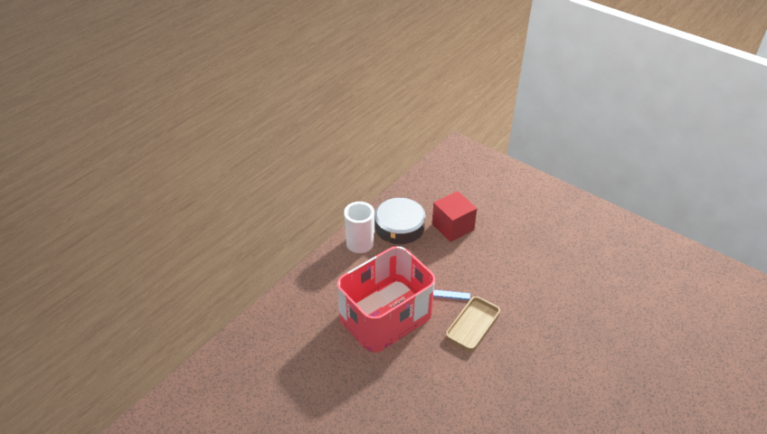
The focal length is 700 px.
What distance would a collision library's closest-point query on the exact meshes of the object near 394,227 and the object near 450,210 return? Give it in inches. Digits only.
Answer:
0.5
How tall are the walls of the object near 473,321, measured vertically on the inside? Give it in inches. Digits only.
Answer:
0.4
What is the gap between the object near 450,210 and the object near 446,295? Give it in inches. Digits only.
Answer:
4.4
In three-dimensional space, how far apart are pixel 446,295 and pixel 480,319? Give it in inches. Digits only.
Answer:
2.6
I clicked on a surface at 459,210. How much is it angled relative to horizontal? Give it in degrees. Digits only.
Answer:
1
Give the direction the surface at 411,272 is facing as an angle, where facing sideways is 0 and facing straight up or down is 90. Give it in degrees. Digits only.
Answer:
0
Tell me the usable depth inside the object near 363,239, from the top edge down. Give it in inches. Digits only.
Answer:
2.7
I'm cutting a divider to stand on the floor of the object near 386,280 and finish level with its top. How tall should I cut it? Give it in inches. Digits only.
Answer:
3.1
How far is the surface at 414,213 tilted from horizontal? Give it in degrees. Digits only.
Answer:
0
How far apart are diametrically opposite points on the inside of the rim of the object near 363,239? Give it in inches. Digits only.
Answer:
1.6
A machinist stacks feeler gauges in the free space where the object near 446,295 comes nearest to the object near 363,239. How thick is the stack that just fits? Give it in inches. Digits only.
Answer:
4.8
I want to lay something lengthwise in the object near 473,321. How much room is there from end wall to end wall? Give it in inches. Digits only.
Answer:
3.4
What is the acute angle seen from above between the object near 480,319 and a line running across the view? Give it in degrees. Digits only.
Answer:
56
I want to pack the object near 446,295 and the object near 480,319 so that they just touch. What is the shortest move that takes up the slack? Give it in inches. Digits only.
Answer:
0.2
